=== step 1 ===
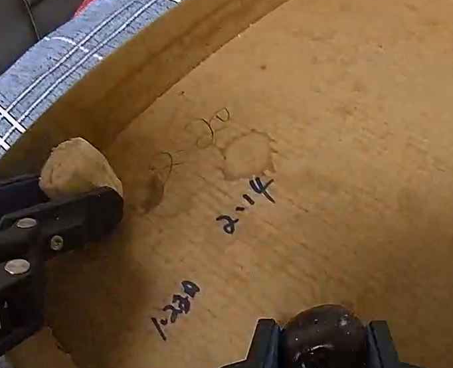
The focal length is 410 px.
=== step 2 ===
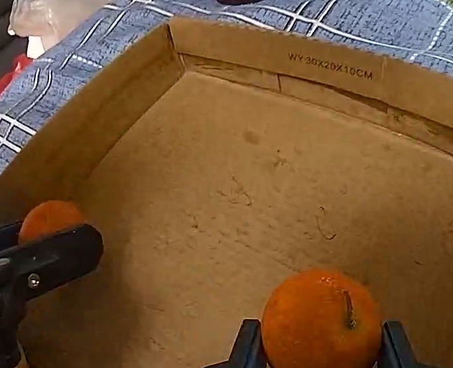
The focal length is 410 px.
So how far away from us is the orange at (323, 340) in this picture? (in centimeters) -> 9.5 cm, roughly.
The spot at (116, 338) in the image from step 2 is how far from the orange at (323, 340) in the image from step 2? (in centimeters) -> That's roughly 9.0 cm.
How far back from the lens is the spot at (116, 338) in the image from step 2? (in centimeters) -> Estimated at 14.9 cm.
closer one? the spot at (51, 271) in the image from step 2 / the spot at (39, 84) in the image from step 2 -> The spot at (51, 271) in the image from step 2 is closer.
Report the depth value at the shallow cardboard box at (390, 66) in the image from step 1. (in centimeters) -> Looks like 18.8 cm.
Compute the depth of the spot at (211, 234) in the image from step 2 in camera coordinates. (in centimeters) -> The depth is 16.7 cm.
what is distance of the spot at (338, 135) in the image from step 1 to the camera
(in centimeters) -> It's 16.8 cm away.
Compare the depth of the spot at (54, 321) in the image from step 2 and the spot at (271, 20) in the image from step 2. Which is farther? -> The spot at (271, 20) in the image from step 2, it's more distant.
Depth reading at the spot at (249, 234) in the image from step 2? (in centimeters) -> 16.2 cm or so.
